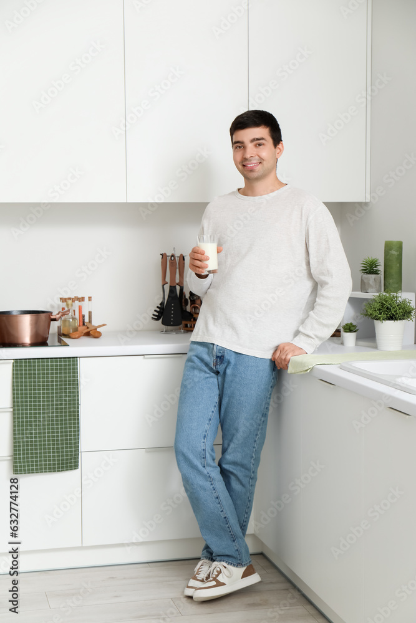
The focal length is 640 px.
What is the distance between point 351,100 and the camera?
8.87 ft

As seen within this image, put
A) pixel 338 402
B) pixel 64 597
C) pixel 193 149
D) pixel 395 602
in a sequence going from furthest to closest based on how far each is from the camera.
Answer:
pixel 193 149, pixel 64 597, pixel 338 402, pixel 395 602

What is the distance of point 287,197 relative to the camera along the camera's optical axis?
2.13 m

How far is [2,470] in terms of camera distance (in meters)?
2.34

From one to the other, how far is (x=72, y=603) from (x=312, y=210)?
1.52m

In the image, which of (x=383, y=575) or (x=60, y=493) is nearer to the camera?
(x=383, y=575)

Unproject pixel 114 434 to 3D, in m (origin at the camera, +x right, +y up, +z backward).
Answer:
(-0.35, -0.46, -2.42)

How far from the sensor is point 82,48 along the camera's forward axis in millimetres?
2496

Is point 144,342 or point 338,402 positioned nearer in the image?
point 338,402

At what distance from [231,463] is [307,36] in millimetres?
1743

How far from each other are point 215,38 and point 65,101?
2.13ft

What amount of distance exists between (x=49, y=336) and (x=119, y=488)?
79cm

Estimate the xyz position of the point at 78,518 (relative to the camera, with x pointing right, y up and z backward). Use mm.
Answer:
(-479, -770, -2395)

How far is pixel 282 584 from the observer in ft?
7.42

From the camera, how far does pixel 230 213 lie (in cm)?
221

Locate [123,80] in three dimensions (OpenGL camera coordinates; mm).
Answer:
(-333, 910, -2533)

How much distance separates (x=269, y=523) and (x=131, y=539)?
0.52 m

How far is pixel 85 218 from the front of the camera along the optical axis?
9.43 ft

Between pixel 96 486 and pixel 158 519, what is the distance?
273 millimetres

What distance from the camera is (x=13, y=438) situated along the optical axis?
2328 millimetres

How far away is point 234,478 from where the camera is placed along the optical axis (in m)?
2.18

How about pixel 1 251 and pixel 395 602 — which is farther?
pixel 1 251

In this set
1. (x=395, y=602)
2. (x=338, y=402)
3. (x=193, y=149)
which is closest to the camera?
(x=395, y=602)
